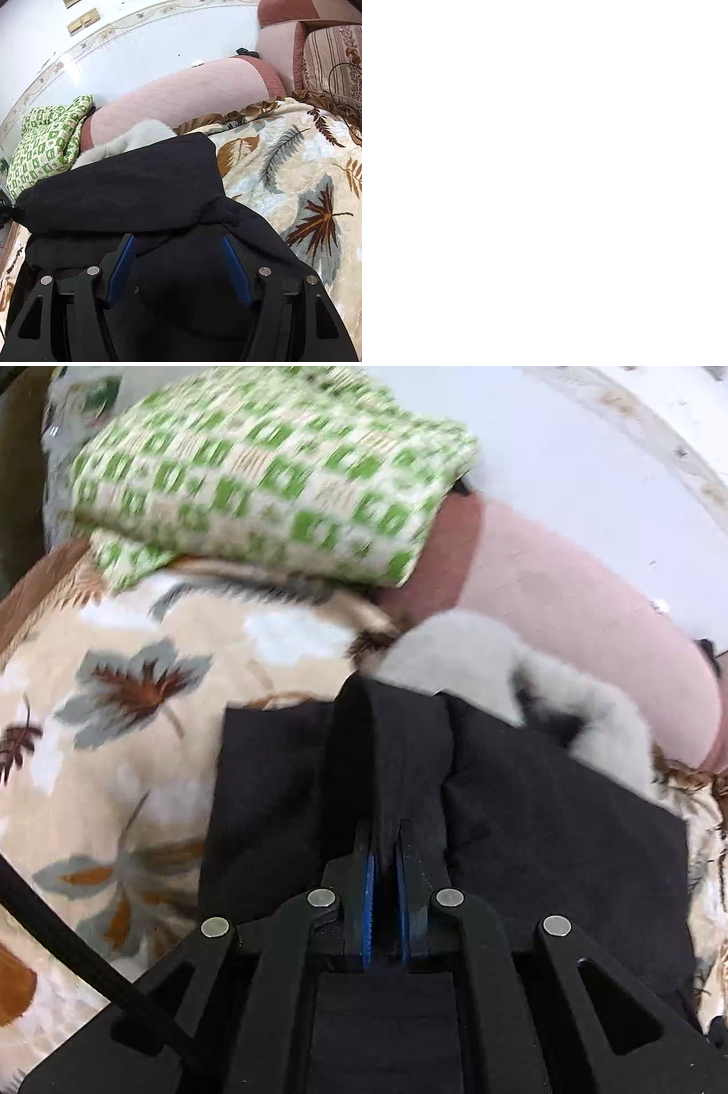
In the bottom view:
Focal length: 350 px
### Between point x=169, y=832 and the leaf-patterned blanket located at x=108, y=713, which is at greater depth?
The leaf-patterned blanket located at x=108, y=713

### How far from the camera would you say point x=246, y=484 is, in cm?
24.9 cm

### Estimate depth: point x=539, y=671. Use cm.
33.4 cm

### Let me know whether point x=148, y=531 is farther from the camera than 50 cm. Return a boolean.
False

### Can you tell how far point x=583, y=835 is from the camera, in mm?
166 mm

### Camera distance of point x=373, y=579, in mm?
310 mm

